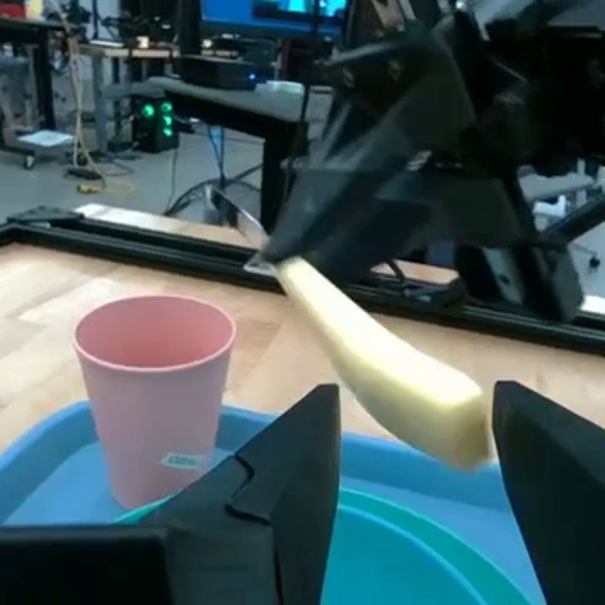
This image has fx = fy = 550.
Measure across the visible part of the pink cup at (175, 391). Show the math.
Real size: about 6.8 cm
Opposite edges: (94, 412), (226, 378)
Apparent size = sqrt((226 - 94)^2 + (412 - 378)^2) = 136 px
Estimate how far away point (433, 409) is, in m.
0.104
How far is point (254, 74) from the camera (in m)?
1.141
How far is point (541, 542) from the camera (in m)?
0.085
